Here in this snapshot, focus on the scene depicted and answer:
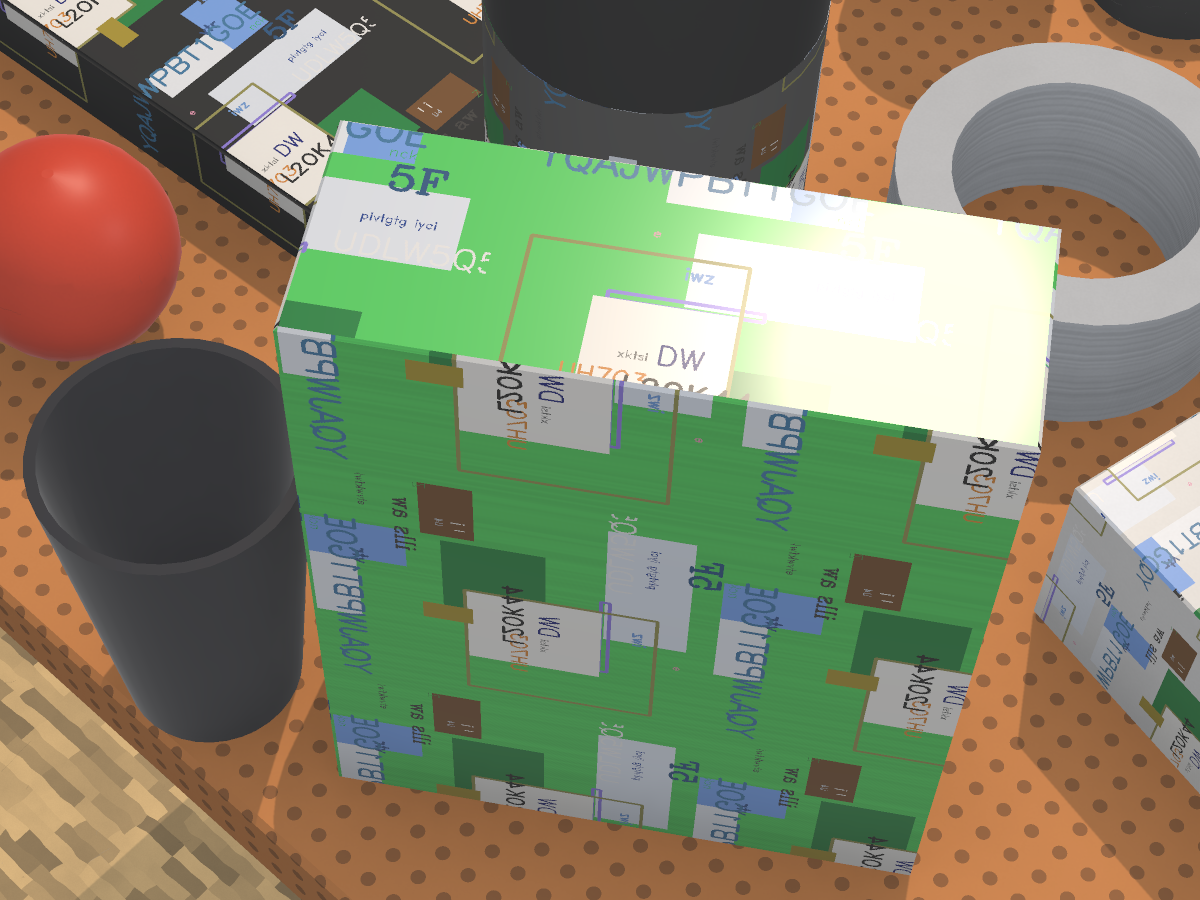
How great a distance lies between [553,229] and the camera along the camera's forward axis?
19.85 inches

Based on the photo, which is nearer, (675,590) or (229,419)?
(675,590)

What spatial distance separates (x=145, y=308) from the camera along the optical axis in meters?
0.70

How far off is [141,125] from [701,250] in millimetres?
318

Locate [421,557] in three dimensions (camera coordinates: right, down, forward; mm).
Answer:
(-41, 24, 552)

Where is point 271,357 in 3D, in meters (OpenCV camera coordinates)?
(-0.099, -0.028, 0.733)

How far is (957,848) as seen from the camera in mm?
647

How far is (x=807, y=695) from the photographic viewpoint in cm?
57.2

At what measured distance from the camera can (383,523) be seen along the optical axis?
0.54 meters

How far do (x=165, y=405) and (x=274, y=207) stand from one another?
0.14m

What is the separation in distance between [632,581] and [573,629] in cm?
2.9

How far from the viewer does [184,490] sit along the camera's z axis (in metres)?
0.65

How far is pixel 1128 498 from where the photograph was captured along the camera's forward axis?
63.3cm

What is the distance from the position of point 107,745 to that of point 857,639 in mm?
1202

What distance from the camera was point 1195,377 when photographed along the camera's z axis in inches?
29.01

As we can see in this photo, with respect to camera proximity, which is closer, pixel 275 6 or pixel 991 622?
pixel 991 622

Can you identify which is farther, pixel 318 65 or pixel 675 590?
pixel 318 65
